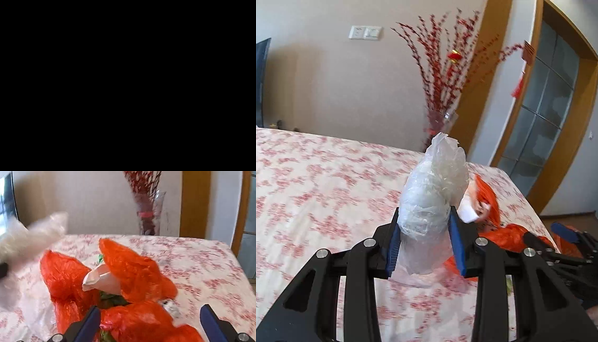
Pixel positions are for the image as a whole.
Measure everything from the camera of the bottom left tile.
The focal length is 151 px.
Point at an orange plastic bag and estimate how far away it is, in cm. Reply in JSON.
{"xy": [137, 290], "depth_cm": 20.6}
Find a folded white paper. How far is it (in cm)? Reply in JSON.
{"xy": [103, 280], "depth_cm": 18.9}
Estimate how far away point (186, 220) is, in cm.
85.1
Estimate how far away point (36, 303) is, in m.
0.213
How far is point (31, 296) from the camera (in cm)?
25.6
